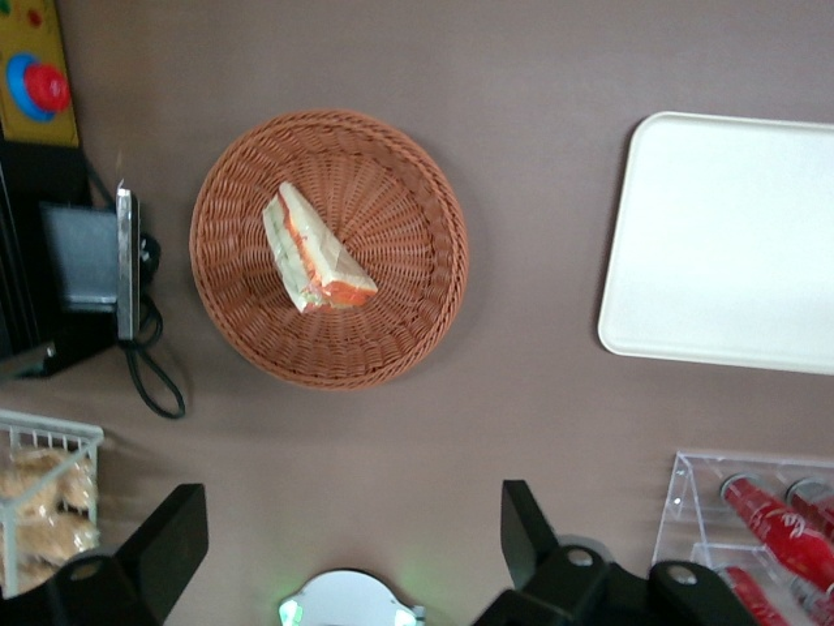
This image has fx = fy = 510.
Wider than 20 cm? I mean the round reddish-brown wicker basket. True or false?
True
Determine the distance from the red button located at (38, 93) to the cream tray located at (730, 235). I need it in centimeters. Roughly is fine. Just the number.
72
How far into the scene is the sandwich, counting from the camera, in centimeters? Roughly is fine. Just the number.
48
